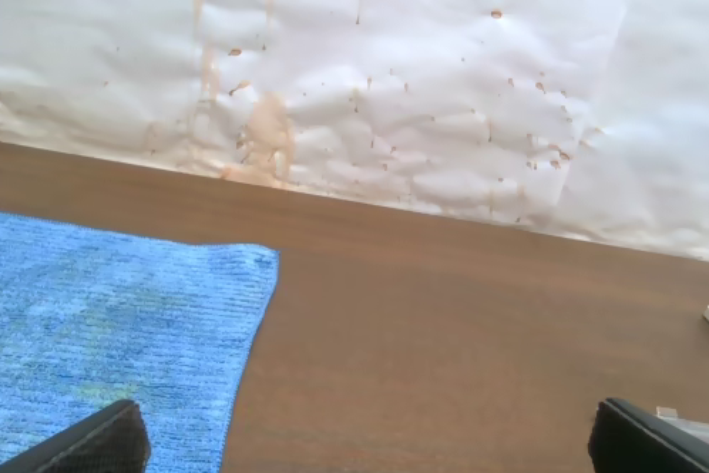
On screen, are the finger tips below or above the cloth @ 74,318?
Below
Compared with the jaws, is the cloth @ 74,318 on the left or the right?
Left
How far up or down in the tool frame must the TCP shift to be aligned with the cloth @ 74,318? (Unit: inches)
4.5 in down
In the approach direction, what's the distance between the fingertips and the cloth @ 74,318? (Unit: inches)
Roughly 7.7 in
